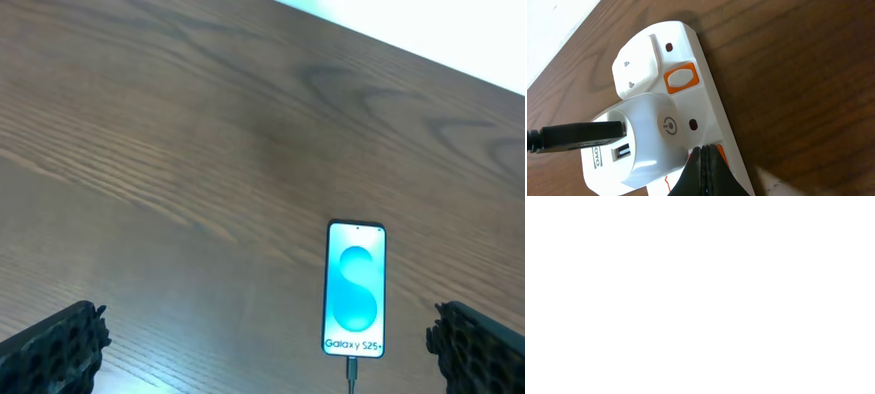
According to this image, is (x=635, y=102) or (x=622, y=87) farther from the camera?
(x=622, y=87)

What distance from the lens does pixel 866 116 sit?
8.5 cm

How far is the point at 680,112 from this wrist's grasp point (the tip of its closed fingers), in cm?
3.1

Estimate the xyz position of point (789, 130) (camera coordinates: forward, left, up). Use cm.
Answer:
(10.1, -5.2, -1.9)

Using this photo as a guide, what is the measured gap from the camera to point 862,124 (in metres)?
0.085

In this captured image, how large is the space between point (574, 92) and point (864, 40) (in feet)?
0.945

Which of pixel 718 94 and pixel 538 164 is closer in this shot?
pixel 718 94

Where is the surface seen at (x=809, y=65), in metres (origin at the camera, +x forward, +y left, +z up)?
(0.098, -0.062, 0.018)

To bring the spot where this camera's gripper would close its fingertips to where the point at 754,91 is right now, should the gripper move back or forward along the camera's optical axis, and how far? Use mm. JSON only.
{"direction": "forward", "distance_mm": 17}

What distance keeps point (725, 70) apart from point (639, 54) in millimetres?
62

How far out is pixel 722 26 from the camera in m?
0.127

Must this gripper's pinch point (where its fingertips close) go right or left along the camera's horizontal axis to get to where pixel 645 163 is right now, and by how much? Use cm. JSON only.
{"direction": "left", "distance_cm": 2.5}

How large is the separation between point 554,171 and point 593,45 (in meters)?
0.187

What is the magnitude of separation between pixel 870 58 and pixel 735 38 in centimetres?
7.2

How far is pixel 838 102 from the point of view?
0.090m

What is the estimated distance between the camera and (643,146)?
80 millimetres

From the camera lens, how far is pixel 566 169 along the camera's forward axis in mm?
231

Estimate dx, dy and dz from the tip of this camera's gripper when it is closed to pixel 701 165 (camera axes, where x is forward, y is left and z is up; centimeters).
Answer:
(-1.8, -0.1, 0.5)

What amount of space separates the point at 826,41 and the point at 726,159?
8.4 centimetres

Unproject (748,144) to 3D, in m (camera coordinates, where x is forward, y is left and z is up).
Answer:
(0.112, -0.031, -0.030)

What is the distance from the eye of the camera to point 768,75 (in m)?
0.108

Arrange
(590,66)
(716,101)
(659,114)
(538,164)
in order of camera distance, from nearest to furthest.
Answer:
(659,114) < (716,101) < (590,66) < (538,164)

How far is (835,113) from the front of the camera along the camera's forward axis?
0.091m

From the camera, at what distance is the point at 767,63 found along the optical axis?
10.9 cm

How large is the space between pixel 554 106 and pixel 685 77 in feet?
0.838

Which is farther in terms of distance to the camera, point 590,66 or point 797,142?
point 590,66

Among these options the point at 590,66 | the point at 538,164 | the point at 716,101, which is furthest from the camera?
the point at 538,164
